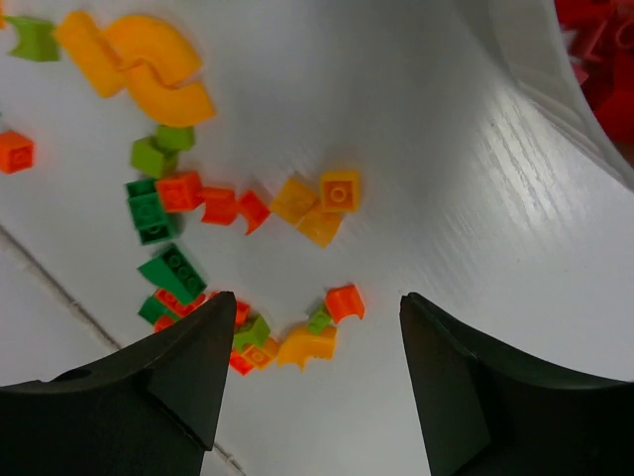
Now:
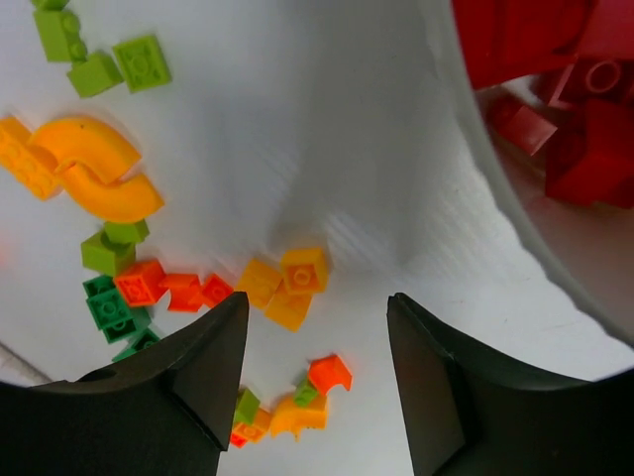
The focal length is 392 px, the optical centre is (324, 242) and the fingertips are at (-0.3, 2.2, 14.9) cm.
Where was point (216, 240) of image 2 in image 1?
[259, 155]
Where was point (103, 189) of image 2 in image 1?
[163, 92]
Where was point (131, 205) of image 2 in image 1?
[185, 111]
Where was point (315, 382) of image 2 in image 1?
[330, 308]
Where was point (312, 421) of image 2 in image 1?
[320, 351]
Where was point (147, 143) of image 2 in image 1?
[210, 51]
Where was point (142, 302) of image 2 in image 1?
[178, 209]
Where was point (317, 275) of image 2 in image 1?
[353, 194]
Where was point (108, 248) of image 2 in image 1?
[157, 150]
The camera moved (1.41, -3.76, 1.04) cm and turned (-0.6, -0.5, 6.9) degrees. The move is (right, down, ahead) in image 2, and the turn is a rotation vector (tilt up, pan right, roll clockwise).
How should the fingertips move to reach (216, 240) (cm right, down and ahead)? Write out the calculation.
Match in image 1: (259, 155)
Lens distortion: small
Without the rotation = (259, 155) rotated by (0.6, 0.5, -6.9) degrees = (252, 159)
Shift in y = 159 - 240 = -81 px
Pixels from centre = 159 - 242 = -83 px
Depth = (focal length * move down - pixels from centre * move ahead) / shift = (392 * (-3.76) - (-83) * 1.04) / (-81) = (-1473.92 - (-86.32)) / (-81) = -1387.6 / (-81) = 17.1 cm
Right of the camera = (x - centre x) * depth / focal length = (216 - 324) * 17.1 / 392 = -4.7 cm
Down from the camera = (y - centre y) * depth / focal length = (240 - 242) * 17.1 / 392 = -0.1 cm
Offset = (right, down, depth) - fingertips = (-4.7, -0.1, 17.1) - (-0.3, 2.2, 14.9) = (-4.4, -2.3, 2.2) cm
Between the fingers? no
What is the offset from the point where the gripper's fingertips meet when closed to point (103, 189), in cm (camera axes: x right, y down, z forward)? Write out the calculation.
Match in image 1: (163, 92)
Lens distortion: small
Without the rotation = (163, 92) rotated by (0.6, 0.5, -6.9) degrees = (149, 108)
Shift in y = 108 - 189 = -81 px
Pixels from centre = 108 - 242 = -134 px
Depth = (focal length * move down - pixels from centre * move ahead) / shift = (392 * (-3.76) - (-134) * 1.04) / (-81) = (-1473.92 - (-139.36)) / (-81) = -1334.56 / (-81) = 16.5 cm
Right of the camera ≈ -9.5 cm
Down from the camera ≈ -2.2 cm
Offset = (right, down, depth) - fingertips = (-9.5, -2.2, 16.5) - (-0.3, 2.2, 14.9) = (-9.2, -4.4, 1.6) cm
Between the fingers? no
